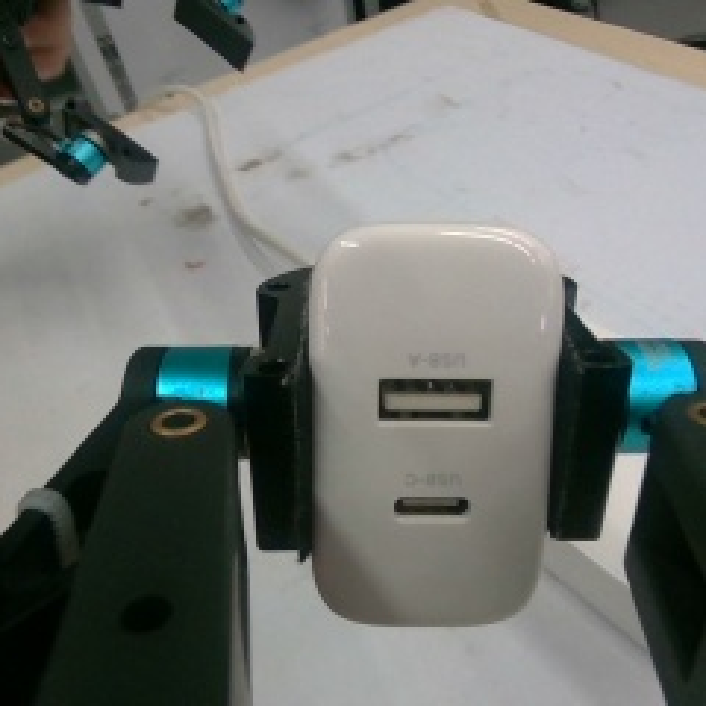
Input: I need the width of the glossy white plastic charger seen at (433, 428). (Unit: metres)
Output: It measures about 0.034 metres.
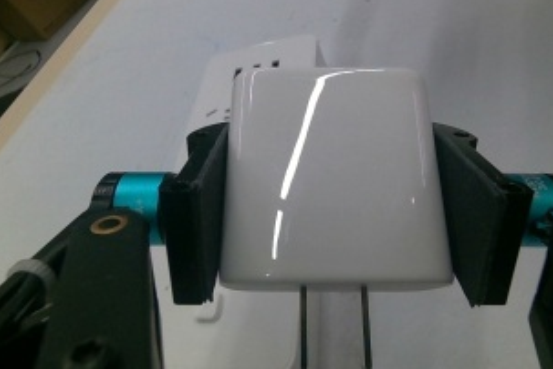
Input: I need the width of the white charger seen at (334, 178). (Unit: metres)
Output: It measures about 0.046 metres.
